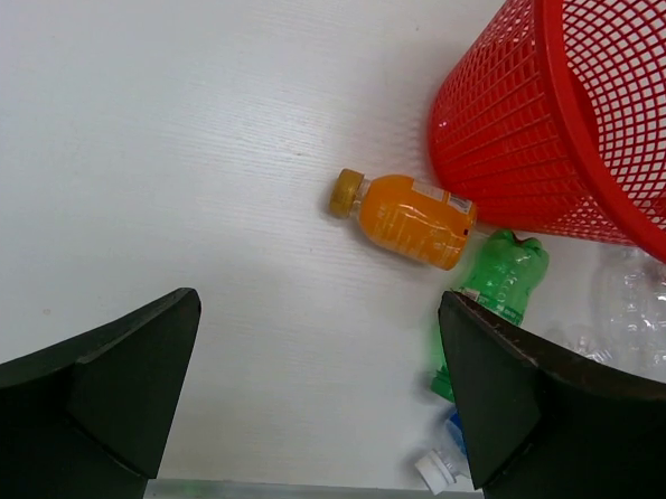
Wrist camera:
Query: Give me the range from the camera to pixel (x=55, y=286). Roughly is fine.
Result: 14 inches
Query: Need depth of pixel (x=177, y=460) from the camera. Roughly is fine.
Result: 14 inches
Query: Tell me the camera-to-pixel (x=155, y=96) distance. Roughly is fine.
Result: 14 inches
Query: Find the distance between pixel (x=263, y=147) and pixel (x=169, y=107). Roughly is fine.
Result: 3 inches
